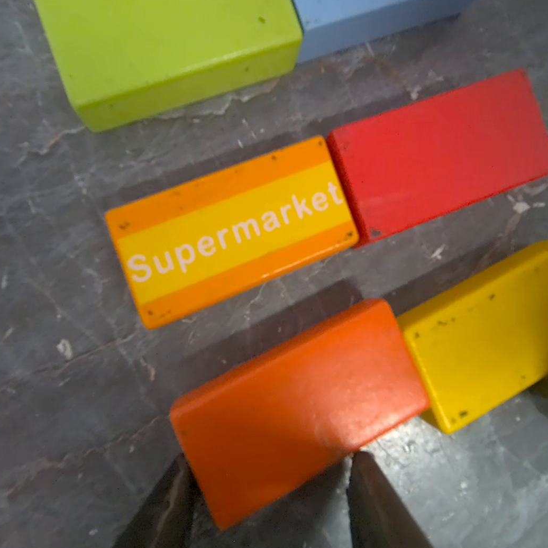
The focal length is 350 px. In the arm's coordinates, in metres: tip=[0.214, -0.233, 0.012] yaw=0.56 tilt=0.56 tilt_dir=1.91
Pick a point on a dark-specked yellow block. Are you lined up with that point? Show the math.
Dark-specked yellow block: pixel (509, 329)
Going straight down, the gripper lands at: (268, 479)
Offset right in the image ≈ 0.066 m
Offset up in the image ≈ 0.037 m
Image right, in the arm's axes = (cos(yaw), sin(yaw)) = (cos(0.56), sin(0.56)) = (0.847, 0.531)
Image up, in the arm's axes = (-sin(yaw), cos(yaw)) = (-0.531, 0.847)
Move = offset right × image right + offset up × image up = 0.066 × (0.847, 0.531) + 0.037 × (-0.531, 0.847) = (0.036, 0.066) m
New position = tip + move = (0.214, -0.233) + (0.036, 0.066) = (0.250, -0.167) m
Distance to move = √(0.036² + 0.066²) = 0.075 m
Lined up (within 0.02 m)? 0.075 ≥ 0.02, so no
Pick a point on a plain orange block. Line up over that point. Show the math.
Plain orange block: pixel (299, 411)
Going straight down, the gripper lands at: (268, 479)
Offset right in the image ≈ 0.006 m
Offset up in the image ≈ 0.020 m
Image right, in the arm's axes = (cos(yaw), sin(yaw)) = (cos(0.56), sin(0.56)) = (0.847, 0.531)
Image up, in the arm's axes = (-sin(yaw), cos(yaw)) = (-0.531, 0.847)
Move = offset right × image right + offset up × image up = 0.006 × (0.847, 0.531) + 0.020 × (-0.531, 0.847) = (-0.006, 0.020) m
New position = tip + move = (0.214, -0.233) + (-0.006, 0.020) = (0.208, -0.213) m
Distance to move = √((-0.006)² + 0.020²) = 0.021 m
Lined up to begin with (within 0.02 m)? 0.021 ≥ 0.02, so no
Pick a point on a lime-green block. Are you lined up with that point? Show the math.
Lime-green block: pixel (169, 43)
Going straight down, the gripper lands at: (268, 479)
Offset right in the image ≈ -0.026 m
Offset up in the image ≈ 0.104 m
Image right, in the arm's axes = (cos(yaw), sin(yaw)) = (cos(0.56), sin(0.56)) = (0.847, 0.531)
Image up, in the arm's axes = (-sin(yaw), cos(yaw)) = (-0.531, 0.847)
Move = offset right × image right + offset up × image up = -0.026 × (0.847, 0.531) + 0.104 × (-0.531, 0.847) = (-0.077, 0.074) m
New position = tip + move = (0.214, -0.233) + (-0.077, 0.074) = (0.137, -0.159) m
Distance to move = √((-0.077)² + 0.074²) = 0.107 m
Lined up (within 0.02 m)? 0.107 ≥ 0.02, so no
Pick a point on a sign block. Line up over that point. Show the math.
Sign block: pixel (228, 235)
Going straight down, the gripper lands at: (268, 479)
Offset right in the image ≈ -0.011 m
Offset up in the image ≈ 0.060 m
Image right, in the arm's axes = (cos(yaw), sin(yaw)) = (cos(0.56), sin(0.56)) = (0.847, 0.531)
Image up, in the arm's axes = (-sin(yaw), cos(yaw)) = (-0.531, 0.847)
Move = offset right × image right + offset up × image up = -0.011 × (0.847, 0.531) + 0.060 × (-0.531, 0.847) = (-0.041, 0.045) m
New position = tip + move = (0.214, -0.233) + (-0.041, 0.045) = (0.173, -0.188) m
Distance to move = √((-0.041)² + 0.045²) = 0.061 m
Lined up to begin with (within 0.02 m)? 0.061 ≥ 0.02, so no
